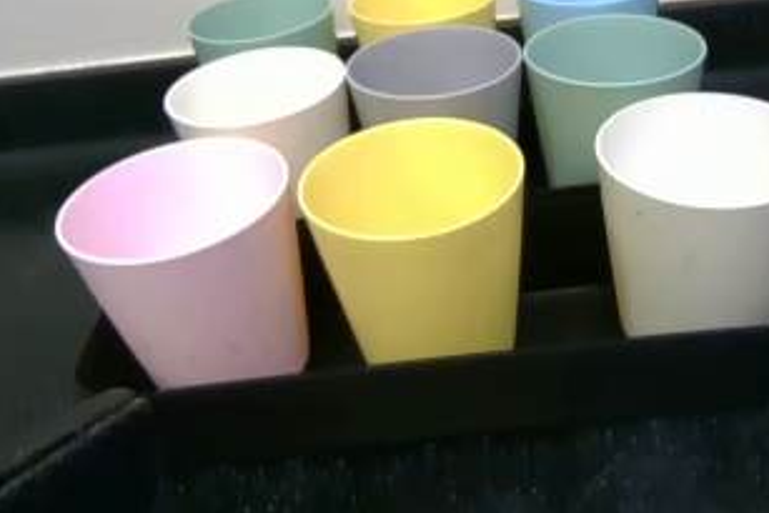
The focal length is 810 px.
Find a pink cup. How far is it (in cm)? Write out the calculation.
Position in the image: (186, 266)
Edge pixels: (81, 275), (299, 249)
Size in pixels = √((299 − 81)² + (275 − 249)²) = 220 px
True size ≈ 7.1 cm
Depth = focal length × true size / size in pixels = 810 × 7.1 / 220 = 26.1 cm
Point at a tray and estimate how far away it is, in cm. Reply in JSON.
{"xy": [464, 391], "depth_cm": 28.1}
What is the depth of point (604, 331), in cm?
33.6
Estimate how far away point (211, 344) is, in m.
0.277
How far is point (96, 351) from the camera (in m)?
0.302
